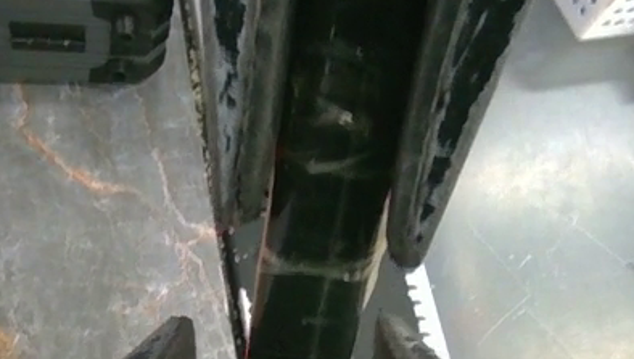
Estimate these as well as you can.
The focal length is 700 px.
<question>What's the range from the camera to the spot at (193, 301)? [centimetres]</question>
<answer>41.6 centimeters</answer>
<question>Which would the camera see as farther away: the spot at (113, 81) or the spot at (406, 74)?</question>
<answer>The spot at (113, 81)</answer>
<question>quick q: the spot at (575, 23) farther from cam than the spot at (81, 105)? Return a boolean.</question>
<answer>True</answer>
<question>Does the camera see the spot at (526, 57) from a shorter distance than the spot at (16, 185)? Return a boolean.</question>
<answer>False</answer>
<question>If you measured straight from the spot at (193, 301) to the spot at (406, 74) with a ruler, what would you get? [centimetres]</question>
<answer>35.6 centimeters</answer>
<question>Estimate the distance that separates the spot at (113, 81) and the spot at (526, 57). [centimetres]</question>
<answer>34.5 centimeters</answer>
